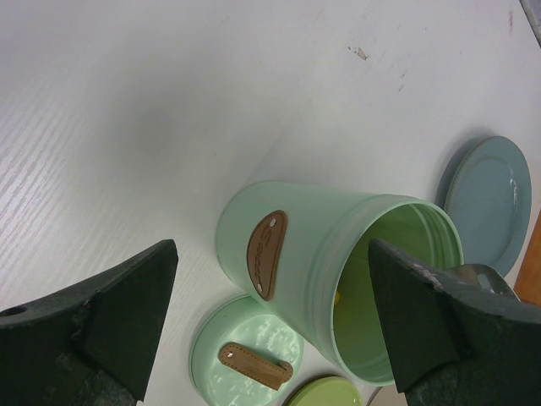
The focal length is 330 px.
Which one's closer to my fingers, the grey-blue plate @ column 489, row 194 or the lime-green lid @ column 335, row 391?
The lime-green lid.
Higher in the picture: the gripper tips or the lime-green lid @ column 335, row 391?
The gripper tips.
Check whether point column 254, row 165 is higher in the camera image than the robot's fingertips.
Yes.
